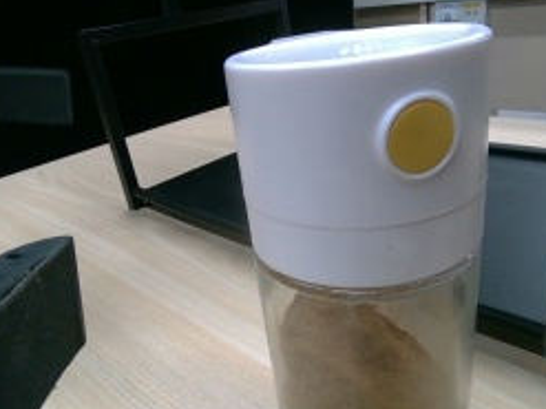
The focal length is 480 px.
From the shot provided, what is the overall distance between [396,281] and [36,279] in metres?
0.077

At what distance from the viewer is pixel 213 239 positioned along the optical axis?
333mm

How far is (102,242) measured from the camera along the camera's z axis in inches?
13.72

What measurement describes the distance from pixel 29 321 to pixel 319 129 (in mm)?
64

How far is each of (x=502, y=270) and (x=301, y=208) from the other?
0.581ft

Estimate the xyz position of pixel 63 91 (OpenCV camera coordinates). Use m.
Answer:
(-0.105, -0.056, 0.239)

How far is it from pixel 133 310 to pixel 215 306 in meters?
0.047

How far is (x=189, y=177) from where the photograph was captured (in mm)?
426

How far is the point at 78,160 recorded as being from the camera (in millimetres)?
551

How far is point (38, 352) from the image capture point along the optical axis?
0.077 m

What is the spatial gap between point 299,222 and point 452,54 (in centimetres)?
4.8

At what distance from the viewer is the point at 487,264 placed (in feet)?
0.827

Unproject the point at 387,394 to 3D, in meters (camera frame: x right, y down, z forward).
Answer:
(0.031, 0.051, 0.128)

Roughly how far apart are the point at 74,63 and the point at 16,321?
1.411 metres

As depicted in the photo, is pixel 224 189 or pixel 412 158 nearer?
pixel 412 158

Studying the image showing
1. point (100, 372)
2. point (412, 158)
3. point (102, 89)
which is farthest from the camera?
point (102, 89)

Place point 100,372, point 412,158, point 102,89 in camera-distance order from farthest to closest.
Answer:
point 102,89, point 100,372, point 412,158

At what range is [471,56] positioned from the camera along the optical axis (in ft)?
0.334

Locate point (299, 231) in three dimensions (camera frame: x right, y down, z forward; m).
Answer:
(0.006, 0.006, 0.113)

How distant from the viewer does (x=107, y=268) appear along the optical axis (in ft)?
1.027

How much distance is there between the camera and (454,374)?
134 millimetres

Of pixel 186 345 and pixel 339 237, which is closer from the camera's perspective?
pixel 339 237

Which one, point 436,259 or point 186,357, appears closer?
point 436,259
